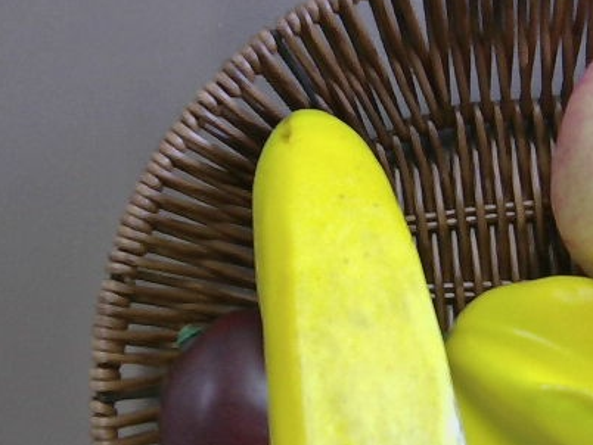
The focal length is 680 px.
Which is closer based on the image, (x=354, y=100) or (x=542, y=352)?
(x=542, y=352)

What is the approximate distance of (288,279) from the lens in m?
0.13

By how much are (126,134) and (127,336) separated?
0.08 m

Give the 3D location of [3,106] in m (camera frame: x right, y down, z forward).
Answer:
(-0.108, -0.043, 0.254)

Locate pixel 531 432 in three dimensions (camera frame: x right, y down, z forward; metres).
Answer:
(0.049, 0.043, 0.139)

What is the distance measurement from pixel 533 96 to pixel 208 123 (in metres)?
0.10

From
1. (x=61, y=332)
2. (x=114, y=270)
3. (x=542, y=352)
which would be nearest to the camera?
(x=542, y=352)

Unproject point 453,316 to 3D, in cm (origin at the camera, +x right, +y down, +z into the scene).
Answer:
(4.8, 2.9, 20.9)

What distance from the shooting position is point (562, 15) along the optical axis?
0.622ft

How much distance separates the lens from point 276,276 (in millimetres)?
134

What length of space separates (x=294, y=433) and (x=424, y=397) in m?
0.02

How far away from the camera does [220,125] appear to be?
19.4cm

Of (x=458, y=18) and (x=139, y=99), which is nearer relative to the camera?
(x=458, y=18)

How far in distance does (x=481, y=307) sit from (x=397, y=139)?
0.227ft

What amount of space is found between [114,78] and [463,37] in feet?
0.41

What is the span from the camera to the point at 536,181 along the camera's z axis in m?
0.20

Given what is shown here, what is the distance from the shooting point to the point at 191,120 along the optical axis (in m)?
0.19

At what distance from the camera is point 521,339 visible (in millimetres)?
151

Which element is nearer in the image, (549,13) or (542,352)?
(542,352)

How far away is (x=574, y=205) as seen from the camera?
16.4cm

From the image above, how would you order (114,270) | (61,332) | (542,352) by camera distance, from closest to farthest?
(542,352) → (114,270) → (61,332)

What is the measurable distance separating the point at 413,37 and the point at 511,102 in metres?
0.04

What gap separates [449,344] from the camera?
0.15 meters
